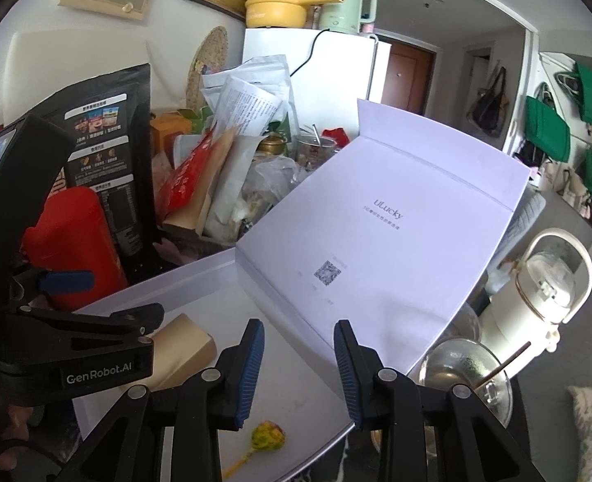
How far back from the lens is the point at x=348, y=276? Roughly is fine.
approx. 22 cm
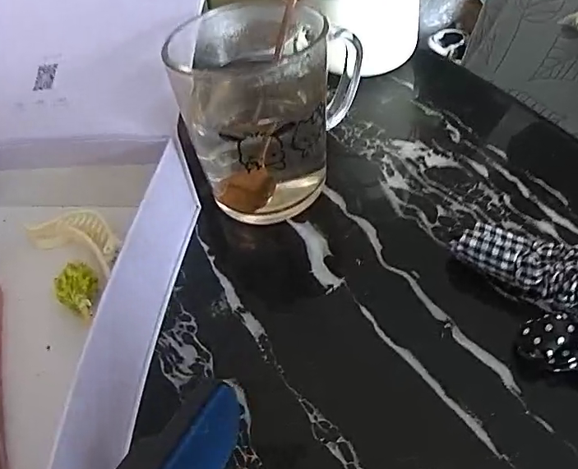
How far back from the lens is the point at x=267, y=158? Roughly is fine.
approx. 26 cm
